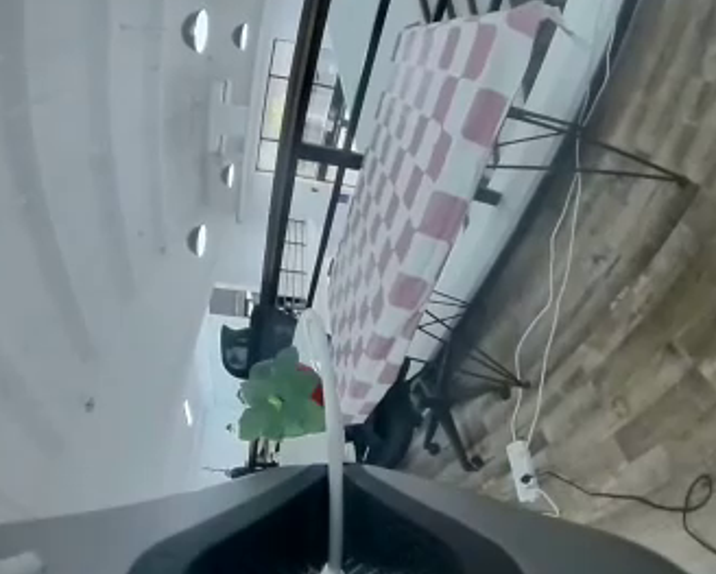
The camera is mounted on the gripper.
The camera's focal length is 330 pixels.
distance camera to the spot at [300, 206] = 7.60 meters.
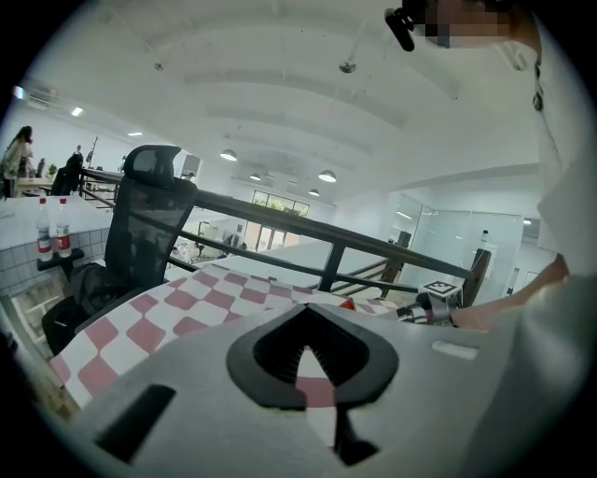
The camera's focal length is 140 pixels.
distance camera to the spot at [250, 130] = 3.77 meters.
